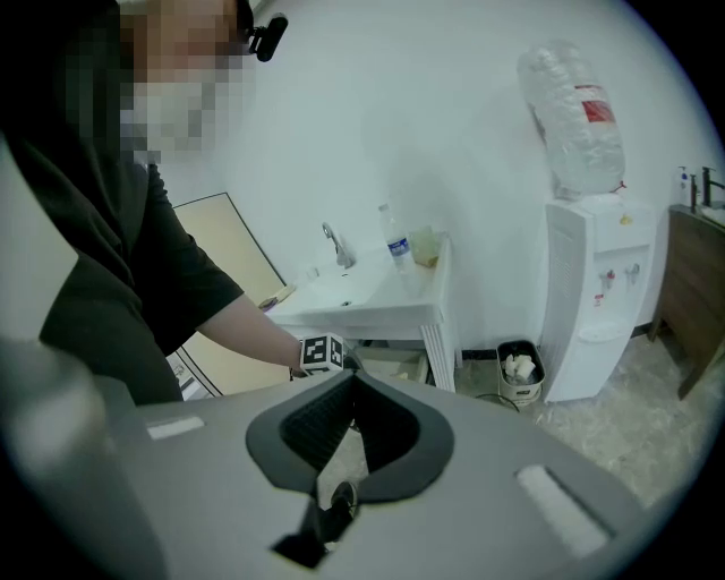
Between the surface at (496, 343) and the surface at (254, 351), the one that lies farther from the camera is the surface at (496, 343).
Between the surface at (264, 344) and the surface at (366, 390), the one that lies farther from the camera is the surface at (264, 344).
Between the surface at (347, 215) and the surface at (282, 272), the one that lies farther from the camera is the surface at (282, 272).
